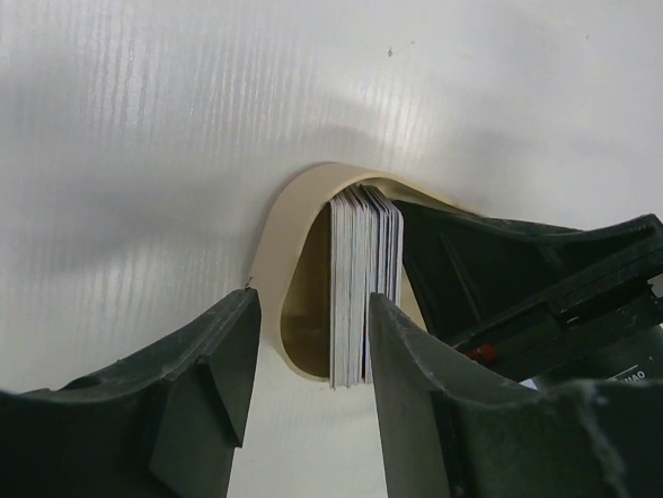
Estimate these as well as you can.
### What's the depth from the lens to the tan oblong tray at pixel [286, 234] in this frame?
about 7.4 in

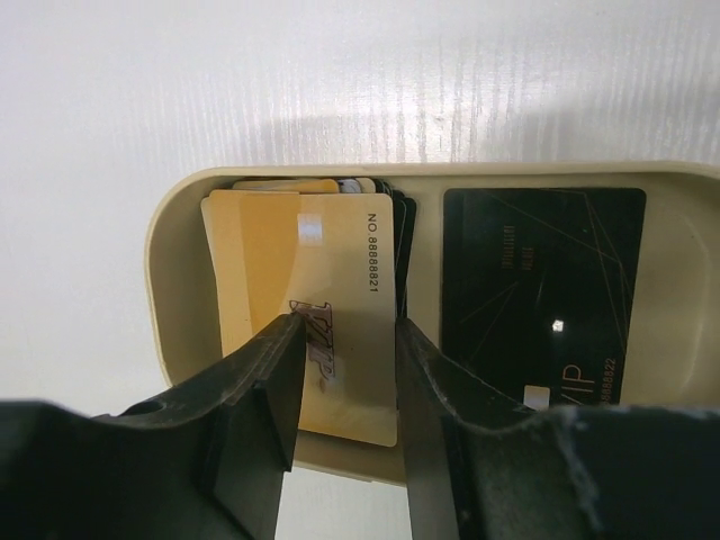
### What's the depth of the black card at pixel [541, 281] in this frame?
about 5.8 in

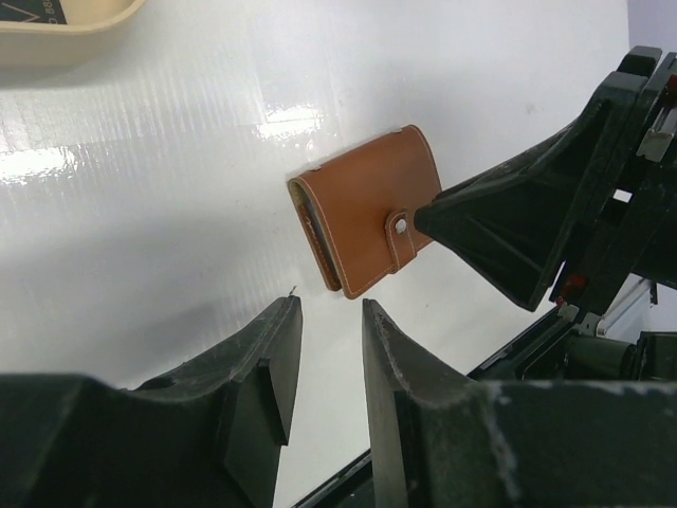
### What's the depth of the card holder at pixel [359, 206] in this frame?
about 9.5 in

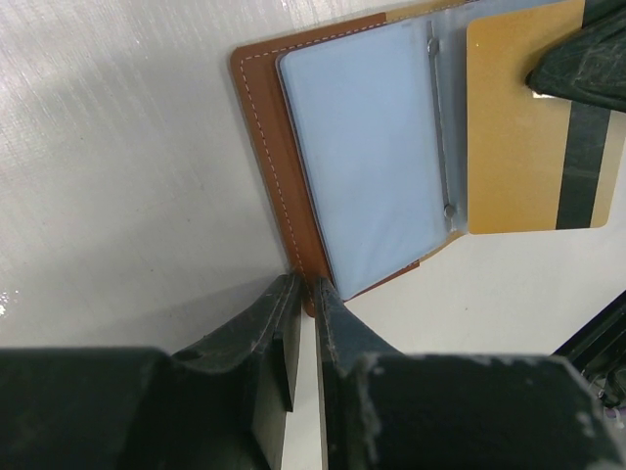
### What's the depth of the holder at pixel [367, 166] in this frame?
about 5.5 in

